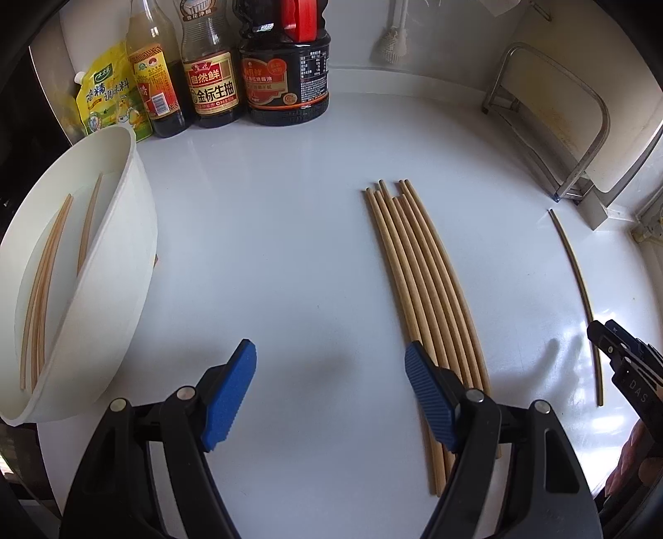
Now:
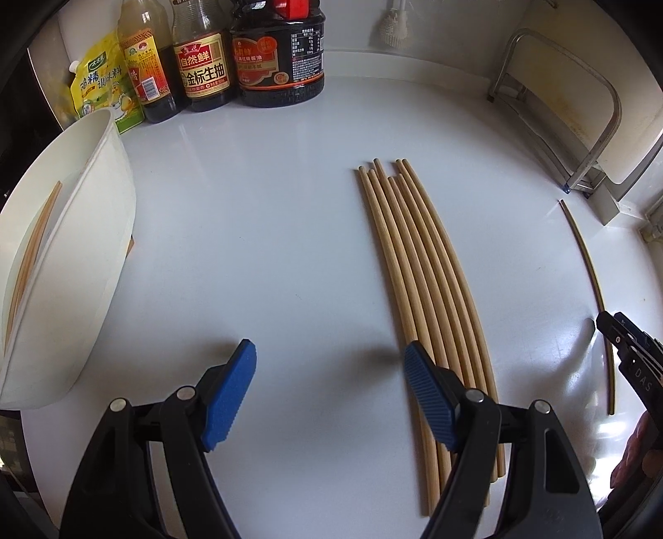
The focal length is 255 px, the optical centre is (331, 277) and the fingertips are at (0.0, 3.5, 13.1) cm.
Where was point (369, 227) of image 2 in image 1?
[377, 244]
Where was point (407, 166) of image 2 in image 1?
[409, 186]
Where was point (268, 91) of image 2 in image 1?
[277, 111]
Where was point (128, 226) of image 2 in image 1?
[153, 243]
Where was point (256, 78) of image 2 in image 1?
[265, 98]
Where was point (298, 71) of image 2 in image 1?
[306, 92]
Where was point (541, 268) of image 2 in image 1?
[530, 274]
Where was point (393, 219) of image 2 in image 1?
[397, 236]
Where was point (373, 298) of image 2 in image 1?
[382, 306]
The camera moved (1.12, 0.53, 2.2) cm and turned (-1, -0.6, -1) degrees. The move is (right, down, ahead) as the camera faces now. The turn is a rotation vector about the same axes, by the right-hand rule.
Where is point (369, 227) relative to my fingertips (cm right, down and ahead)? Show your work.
Same point in image 1: (377, 244)
Lens distortion: small
Corrected for the turn = (377, 244) rotated by (1, 0.6, 1) degrees = (380, 240)
Disparity in y = 240 - 227 = 13 px
Pixels from centre = 240 - 277 = -37 px
Depth = (focal length * move down - pixels from centre * move ahead) / disparity = (255 * 0.53 - (-37) * 2.2) / 13 = (135.15 - (-81.4)) / 13 = 216.55 / 13 = 16.7 cm
Right of the camera: about 2.6 cm
Down from the camera: about -3.4 cm
Offset = (right, down, depth) - fingertips = (2.6, -3.4, 16.7) - (0.0, 3.5, 13.1) = (2.6, -6.9, 3.6) cm
Between the fingers? no
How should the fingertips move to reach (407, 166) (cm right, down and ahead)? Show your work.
Same point in image 1: (409, 186)
Lens distortion: too large to triangulate
Depth by eye: about 18.1 cm
Right of the camera: about 6.1 cm
Down from the camera: about -8.8 cm
Offset = (right, down, depth) - fingertips = (6.1, -8.8, 18.1) - (0.0, 3.5, 13.1) = (6.1, -12.3, 5.0) cm
Between the fingers? no
